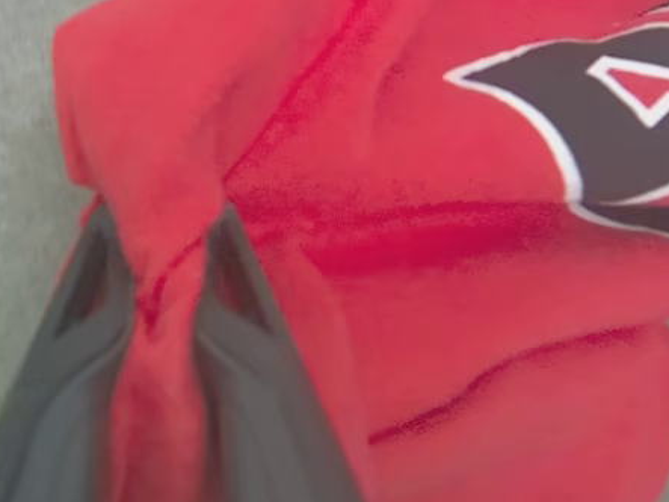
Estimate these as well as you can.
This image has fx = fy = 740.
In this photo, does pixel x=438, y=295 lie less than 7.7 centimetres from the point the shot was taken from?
no
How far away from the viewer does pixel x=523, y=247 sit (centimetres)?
16.5 centimetres
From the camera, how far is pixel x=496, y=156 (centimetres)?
14.1 centimetres
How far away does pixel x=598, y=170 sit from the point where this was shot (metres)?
0.146 metres
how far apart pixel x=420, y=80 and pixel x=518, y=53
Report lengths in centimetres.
2.3 centimetres
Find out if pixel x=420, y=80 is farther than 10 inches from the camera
no
